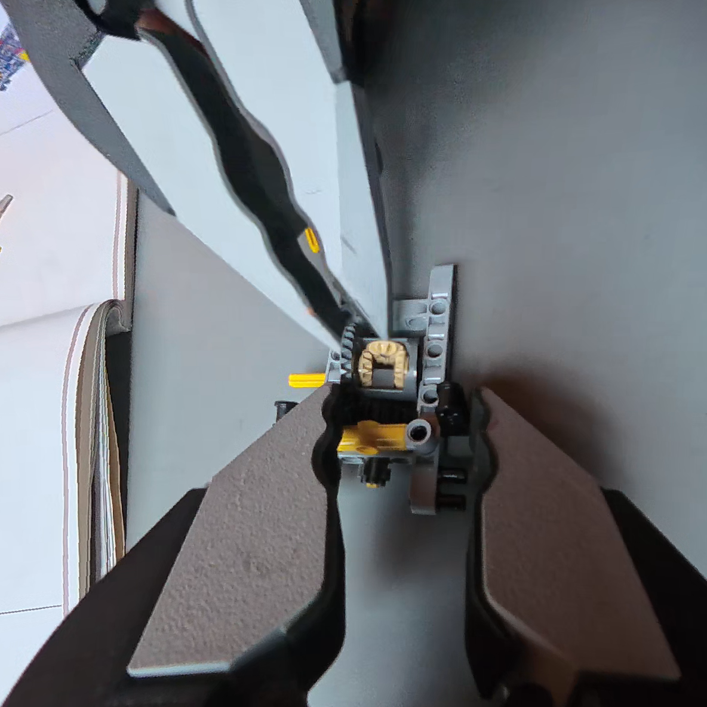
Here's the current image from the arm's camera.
Q: nearer the camera? the lego assembly at (396, 402) or the point at (83, 365)
A: the lego assembly at (396, 402)
Q: How much distance separates the camera from the grey counter at (642, 234)?
A: approx. 15.6cm
Q: Depth to the point at (82, 47), please.
A: approx. 15.0cm
